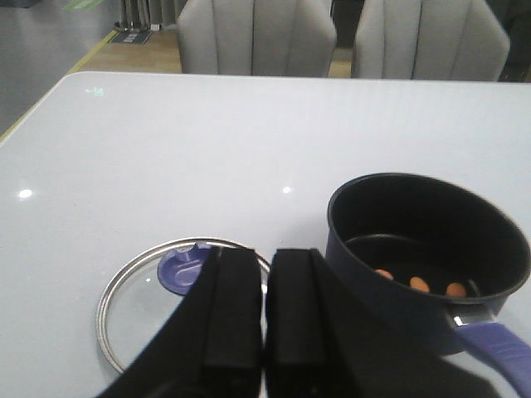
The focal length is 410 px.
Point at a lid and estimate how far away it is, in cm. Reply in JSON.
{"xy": [143, 294], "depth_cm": 39.2}
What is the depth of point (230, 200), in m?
0.52
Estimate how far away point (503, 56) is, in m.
1.20
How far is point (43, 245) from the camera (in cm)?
44.0
